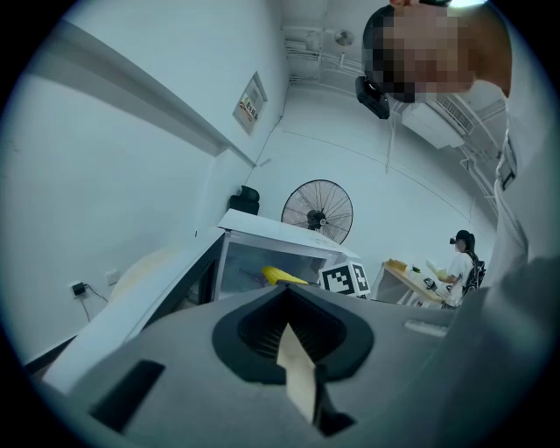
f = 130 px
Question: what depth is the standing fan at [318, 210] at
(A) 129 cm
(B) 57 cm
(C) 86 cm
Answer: (A) 129 cm

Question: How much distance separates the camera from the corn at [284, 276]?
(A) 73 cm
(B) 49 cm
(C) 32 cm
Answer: (C) 32 cm

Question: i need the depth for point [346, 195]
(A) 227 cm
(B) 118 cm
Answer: (B) 118 cm

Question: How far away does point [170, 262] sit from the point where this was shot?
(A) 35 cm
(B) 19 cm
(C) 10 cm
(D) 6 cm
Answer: (C) 10 cm

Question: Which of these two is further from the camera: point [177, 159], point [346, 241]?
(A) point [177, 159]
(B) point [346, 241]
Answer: (B) point [346, 241]

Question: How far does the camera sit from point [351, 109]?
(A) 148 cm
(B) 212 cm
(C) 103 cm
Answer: (A) 148 cm

